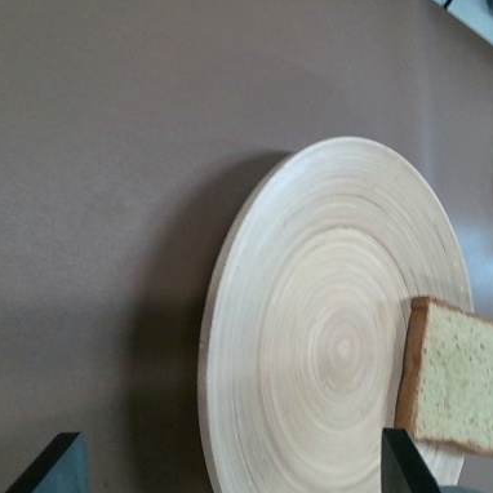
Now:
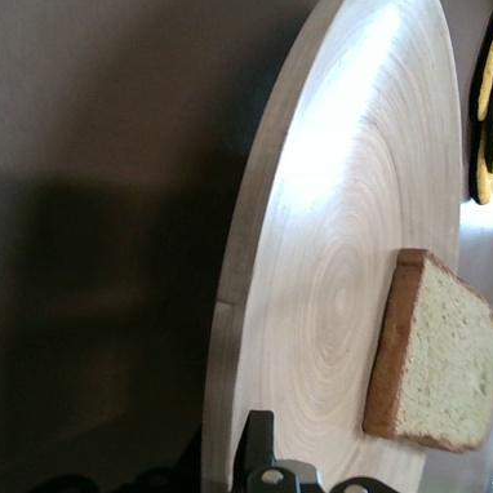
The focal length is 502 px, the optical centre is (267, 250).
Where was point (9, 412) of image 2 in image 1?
[142, 411]
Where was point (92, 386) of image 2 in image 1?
[181, 402]
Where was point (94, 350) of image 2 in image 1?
[181, 383]
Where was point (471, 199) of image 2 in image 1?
out of view
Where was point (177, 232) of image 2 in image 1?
hidden
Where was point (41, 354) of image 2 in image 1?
[155, 384]
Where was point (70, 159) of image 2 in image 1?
[162, 290]
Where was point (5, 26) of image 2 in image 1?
[131, 240]
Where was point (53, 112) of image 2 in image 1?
[153, 271]
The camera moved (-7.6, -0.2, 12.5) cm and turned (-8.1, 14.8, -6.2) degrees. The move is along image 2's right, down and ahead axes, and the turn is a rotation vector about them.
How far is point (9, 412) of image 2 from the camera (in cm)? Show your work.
In image 1: (142, 411)
Lens distortion: small
With the camera's turn undone = (142, 411) rotated by (8.1, -14.8, 6.2) degrees = (-16, 326)
Shift in y = 326 - 412 = -86 px
Pixels from centre = 326 - 250 = 76 px
Depth = (focal length * move down - pixels from centre * move ahead) / shift = (502 * (-0.2) - 76 * 12.5) / (-86) = (-100.4 - 950) / (-86) = -1050.4 / (-86) = 12.2 cm
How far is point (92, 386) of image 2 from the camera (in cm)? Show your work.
In image 1: (181, 402)
Lens distortion: small
With the camera's turn undone = (181, 402) rotated by (8.1, -14.8, 6.2) degrees = (30, 319)
Shift in y = 319 - 386 = -67 px
Pixels from centre = 319 - 250 = 69 px
Depth = (focal length * move down - pixels from centre * move ahead) / shift = (502 * (-0.2) - 69 * 12.5) / (-67) = (-100.4 - 862.5) / (-67) = -962.9 / (-67) = 14.4 cm
